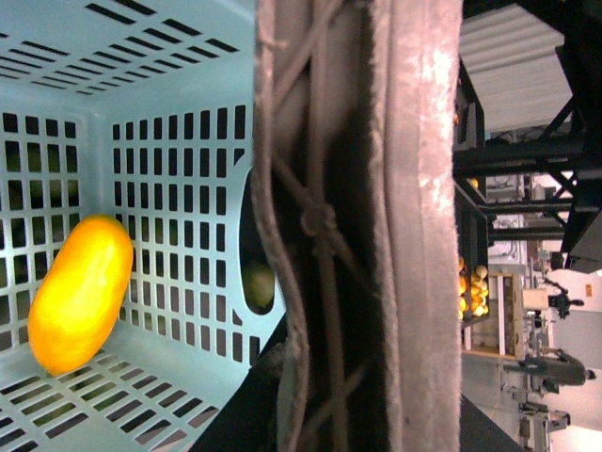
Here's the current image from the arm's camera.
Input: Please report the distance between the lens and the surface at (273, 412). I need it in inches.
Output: 2.4 inches
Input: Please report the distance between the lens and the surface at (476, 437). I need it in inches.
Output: 2.3 inches
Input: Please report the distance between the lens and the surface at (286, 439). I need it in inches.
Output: 2.2 inches
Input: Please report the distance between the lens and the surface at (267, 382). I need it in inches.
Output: 2.6 inches
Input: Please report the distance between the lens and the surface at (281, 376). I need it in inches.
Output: 2.6 inches
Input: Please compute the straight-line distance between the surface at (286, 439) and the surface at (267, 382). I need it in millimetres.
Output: 12 millimetres
